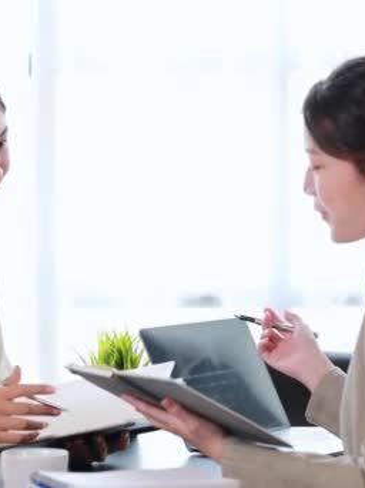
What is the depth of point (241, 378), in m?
3.989
